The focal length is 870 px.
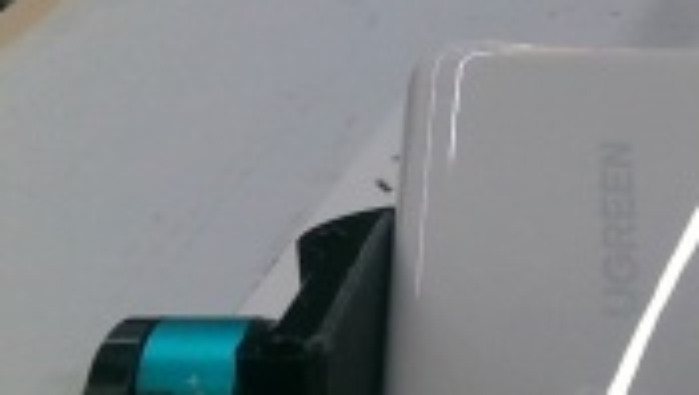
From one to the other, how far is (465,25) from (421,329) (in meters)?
0.32

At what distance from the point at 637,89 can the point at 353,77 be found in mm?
278

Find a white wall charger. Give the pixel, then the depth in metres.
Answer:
(609, 285), 0.092 metres

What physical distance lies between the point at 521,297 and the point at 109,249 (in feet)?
0.87

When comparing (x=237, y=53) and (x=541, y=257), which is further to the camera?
(x=237, y=53)

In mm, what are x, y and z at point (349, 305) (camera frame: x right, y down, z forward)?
(0, 11, 86)

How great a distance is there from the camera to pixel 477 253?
9.8 centimetres

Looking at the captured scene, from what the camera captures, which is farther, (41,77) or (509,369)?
(41,77)

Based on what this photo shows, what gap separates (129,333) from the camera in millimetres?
91

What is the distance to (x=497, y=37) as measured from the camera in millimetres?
378

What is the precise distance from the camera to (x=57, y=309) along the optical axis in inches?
12.56

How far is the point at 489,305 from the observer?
0.308 ft

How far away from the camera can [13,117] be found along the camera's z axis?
0.44 metres

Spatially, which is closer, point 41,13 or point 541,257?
point 541,257

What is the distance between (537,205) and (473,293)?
0.01m

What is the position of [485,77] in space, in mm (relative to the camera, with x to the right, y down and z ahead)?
(19, -16, 117)

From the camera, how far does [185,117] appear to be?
1.300 ft

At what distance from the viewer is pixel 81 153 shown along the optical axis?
396 mm
